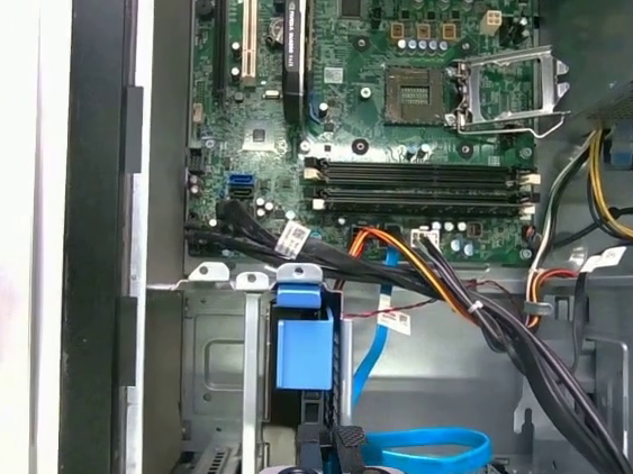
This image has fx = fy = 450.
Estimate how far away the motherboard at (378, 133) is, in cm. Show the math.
True span ≈ 23.7 cm
Endpoints: (191, 133), (528, 133)
Span in the image = 528 - 191 = 337 px
Depth = focal length · true span / span in the image = 450 · 23.7 / 337 = 31.6 cm
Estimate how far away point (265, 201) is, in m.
0.310
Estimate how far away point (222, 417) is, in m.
0.321
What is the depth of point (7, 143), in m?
0.330
